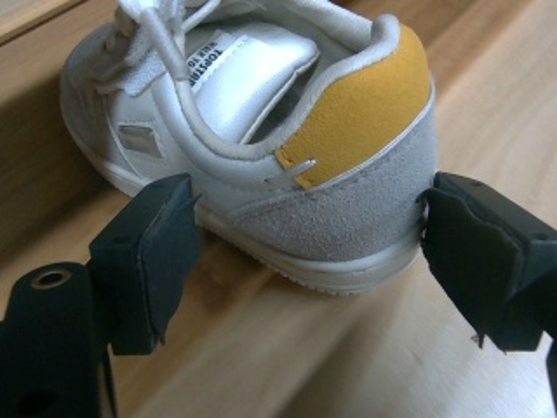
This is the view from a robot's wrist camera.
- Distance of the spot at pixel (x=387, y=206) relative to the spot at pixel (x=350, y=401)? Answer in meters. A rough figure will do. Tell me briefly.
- The spot at pixel (x=350, y=401) and the spot at pixel (x=387, y=206) are 0.06 meters apart.
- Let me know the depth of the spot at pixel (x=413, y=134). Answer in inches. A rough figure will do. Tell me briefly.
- Looking through the camera, the spot at pixel (x=413, y=134) is about 4 inches away.
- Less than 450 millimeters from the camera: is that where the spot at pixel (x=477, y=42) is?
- Yep.
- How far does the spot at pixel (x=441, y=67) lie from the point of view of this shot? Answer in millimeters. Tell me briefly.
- The spot at pixel (x=441, y=67) appears at a camera distance of 187 millimeters.
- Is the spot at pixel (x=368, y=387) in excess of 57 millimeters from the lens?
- Yep.
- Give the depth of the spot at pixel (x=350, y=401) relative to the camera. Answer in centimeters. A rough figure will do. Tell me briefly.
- The spot at pixel (x=350, y=401) lies at roughly 12 centimeters from the camera.
